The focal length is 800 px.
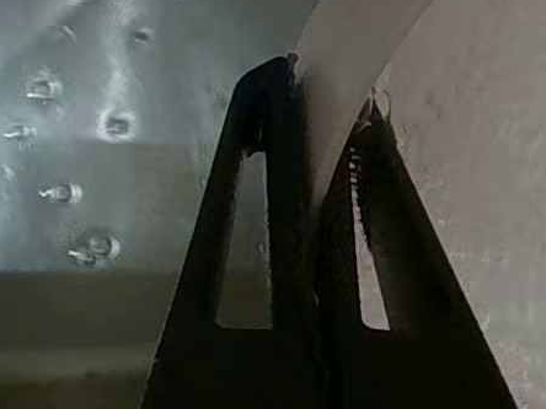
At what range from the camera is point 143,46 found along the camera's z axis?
1.236 ft

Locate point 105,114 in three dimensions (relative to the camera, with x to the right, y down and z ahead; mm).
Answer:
(-81, -44, 380)

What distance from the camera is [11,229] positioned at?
0.379 metres

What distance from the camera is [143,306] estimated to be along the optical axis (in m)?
0.417

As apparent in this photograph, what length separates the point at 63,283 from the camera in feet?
1.305

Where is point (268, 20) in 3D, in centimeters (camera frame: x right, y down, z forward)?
(-0.2, -9.3, 39.7)

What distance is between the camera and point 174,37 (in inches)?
14.99

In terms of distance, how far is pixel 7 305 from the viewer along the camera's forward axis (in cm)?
39.0

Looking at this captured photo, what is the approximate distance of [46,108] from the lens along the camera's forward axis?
14.46 inches

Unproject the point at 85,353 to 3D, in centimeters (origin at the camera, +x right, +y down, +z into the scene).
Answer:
(-9.6, 7.5, 41.1)

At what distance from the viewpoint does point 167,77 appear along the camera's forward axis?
38.7cm

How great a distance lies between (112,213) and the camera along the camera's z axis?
0.397 m
